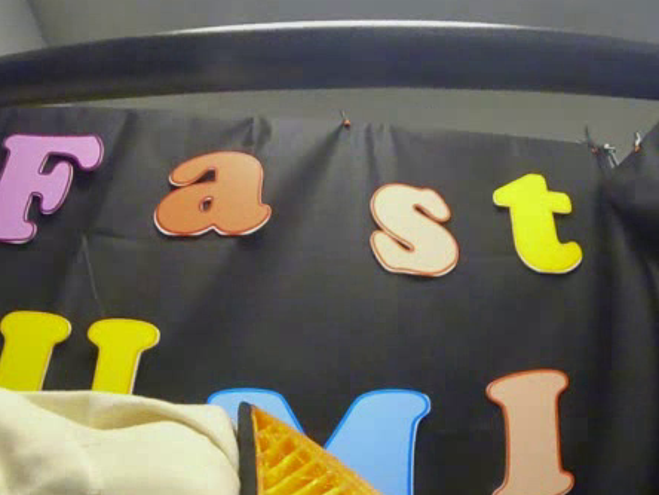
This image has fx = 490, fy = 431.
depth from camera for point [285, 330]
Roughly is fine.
75 cm

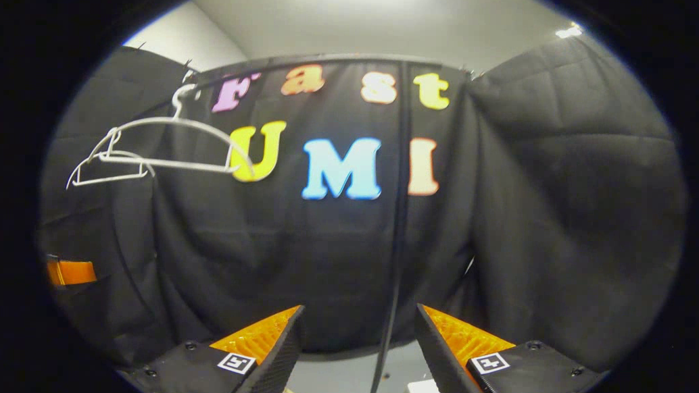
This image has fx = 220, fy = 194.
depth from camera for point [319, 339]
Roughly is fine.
97 cm

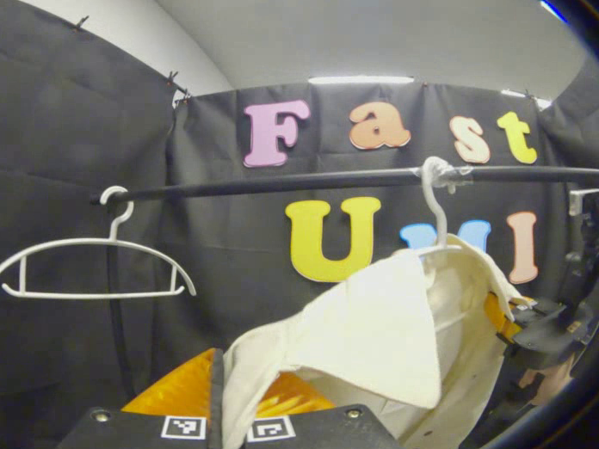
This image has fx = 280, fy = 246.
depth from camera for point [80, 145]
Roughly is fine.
62 cm

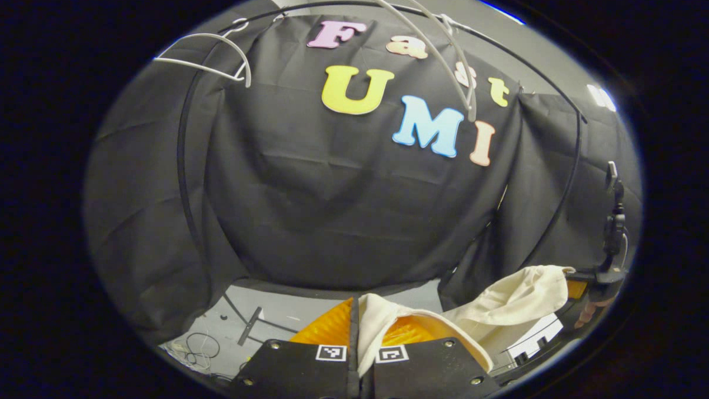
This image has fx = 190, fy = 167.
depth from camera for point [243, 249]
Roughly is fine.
94 cm

